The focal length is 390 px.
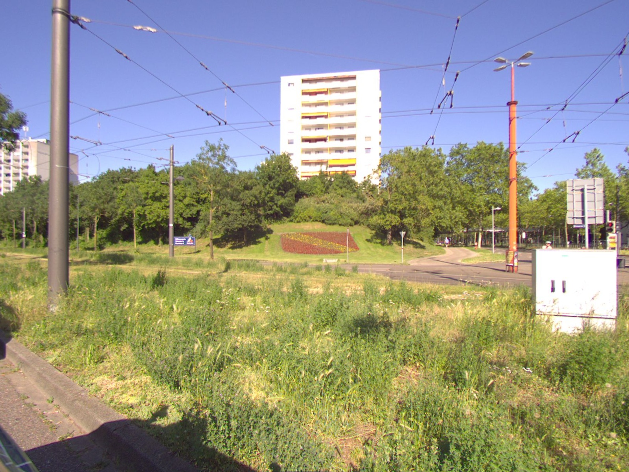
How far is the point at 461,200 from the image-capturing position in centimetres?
7031

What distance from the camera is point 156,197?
5112 centimetres

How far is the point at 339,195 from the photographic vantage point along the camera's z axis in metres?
58.7

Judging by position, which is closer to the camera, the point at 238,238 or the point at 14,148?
the point at 14,148

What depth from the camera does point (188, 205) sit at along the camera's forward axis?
54103 millimetres

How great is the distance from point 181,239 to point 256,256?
9334 millimetres

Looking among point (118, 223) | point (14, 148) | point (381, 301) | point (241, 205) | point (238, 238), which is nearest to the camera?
point (381, 301)

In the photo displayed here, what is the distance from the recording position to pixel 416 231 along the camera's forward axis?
1959 inches

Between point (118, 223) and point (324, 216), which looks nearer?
point (324, 216)

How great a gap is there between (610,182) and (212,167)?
177 ft

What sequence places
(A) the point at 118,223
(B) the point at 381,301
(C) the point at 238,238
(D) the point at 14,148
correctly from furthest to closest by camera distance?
1. (A) the point at 118,223
2. (C) the point at 238,238
3. (D) the point at 14,148
4. (B) the point at 381,301

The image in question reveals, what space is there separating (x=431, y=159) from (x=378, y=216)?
27604 mm

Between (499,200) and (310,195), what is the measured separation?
33.7 m

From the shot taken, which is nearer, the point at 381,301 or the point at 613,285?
the point at 613,285

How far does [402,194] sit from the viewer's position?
4668 centimetres

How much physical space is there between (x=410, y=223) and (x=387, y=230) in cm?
317

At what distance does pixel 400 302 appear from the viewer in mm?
9171

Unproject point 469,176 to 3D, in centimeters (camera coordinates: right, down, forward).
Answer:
(3043, -1144, 7794)

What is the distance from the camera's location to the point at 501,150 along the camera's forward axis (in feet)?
227

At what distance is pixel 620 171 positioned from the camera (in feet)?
153

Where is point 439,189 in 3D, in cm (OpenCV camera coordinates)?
(2208, -808, 7032)

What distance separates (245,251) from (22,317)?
1548 inches

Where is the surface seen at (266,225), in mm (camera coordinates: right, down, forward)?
(-5751, -1194, 46864)
